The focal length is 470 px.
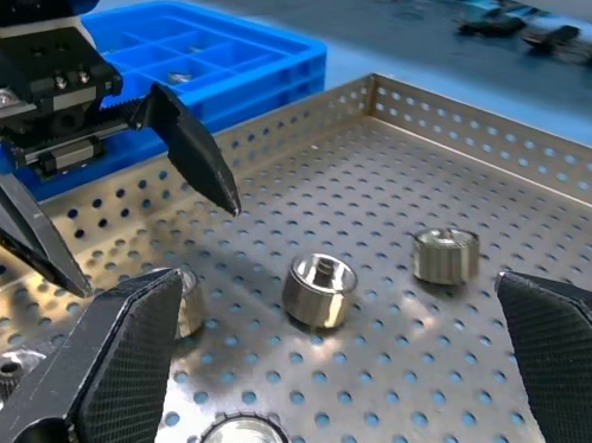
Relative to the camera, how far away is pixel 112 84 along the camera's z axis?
0.702 ft

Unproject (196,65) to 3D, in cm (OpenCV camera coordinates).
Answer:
(-9.2, -14.3, 43.3)

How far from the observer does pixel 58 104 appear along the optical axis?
0.197 metres

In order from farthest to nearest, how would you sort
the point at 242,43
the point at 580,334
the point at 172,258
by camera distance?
the point at 242,43 > the point at 172,258 > the point at 580,334

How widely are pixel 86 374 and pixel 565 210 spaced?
0.353 meters

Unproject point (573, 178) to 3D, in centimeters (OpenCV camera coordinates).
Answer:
(20.3, -3.1, 34.5)

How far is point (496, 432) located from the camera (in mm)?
194

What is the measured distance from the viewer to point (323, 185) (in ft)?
1.128

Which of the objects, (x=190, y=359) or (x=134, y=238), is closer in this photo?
(x=190, y=359)

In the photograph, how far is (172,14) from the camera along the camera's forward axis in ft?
1.723

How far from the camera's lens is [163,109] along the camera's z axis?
0.235 metres

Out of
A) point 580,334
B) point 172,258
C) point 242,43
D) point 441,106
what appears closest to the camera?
point 580,334

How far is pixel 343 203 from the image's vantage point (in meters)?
0.328

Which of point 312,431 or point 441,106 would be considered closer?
point 312,431

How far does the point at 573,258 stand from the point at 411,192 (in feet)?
0.369

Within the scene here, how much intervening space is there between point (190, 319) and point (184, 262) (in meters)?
0.059

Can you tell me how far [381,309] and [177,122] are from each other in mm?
143

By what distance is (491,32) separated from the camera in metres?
0.705

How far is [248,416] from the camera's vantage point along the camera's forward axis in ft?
0.551

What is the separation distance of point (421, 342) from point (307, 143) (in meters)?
0.210

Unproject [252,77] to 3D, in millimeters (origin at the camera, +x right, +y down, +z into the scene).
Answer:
(-33, -107, 351)

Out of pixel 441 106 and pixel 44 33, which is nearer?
pixel 44 33

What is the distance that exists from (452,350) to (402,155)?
0.197m
